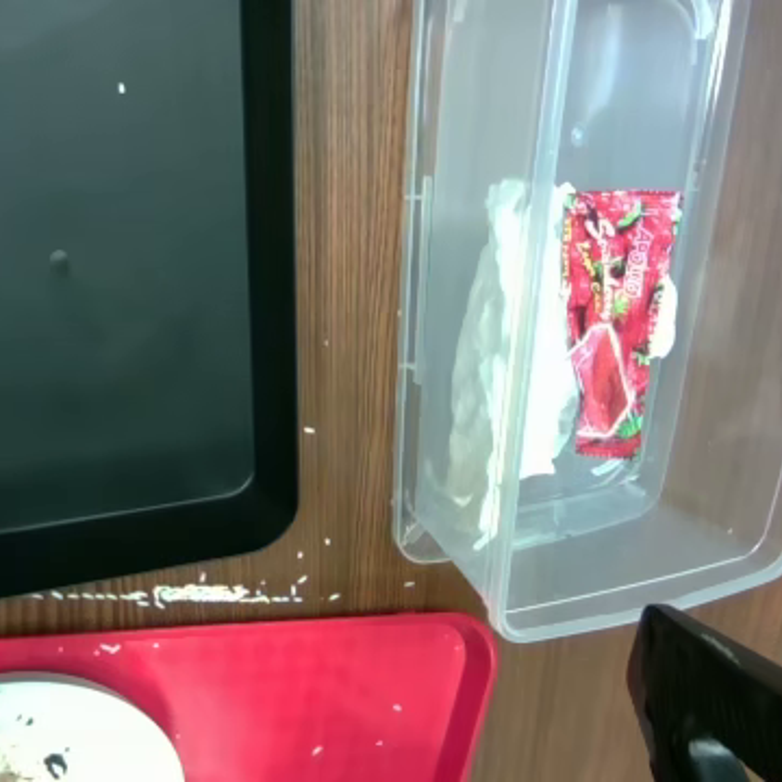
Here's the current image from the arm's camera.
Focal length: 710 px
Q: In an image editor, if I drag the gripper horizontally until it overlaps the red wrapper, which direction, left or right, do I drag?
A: Right
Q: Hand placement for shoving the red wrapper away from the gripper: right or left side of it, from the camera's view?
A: Left
